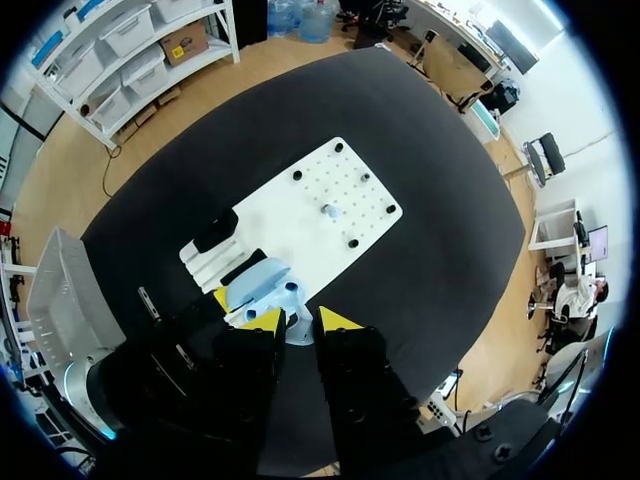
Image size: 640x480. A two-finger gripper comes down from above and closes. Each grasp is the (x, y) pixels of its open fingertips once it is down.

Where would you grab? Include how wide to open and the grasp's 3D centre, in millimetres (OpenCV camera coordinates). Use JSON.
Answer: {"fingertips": [[314, 209], [343, 216]], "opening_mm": 39, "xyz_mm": [28, -27, 279]}

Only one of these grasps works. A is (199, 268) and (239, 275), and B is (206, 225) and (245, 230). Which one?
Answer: B

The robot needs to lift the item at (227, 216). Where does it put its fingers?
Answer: [[210, 220], [230, 248]]

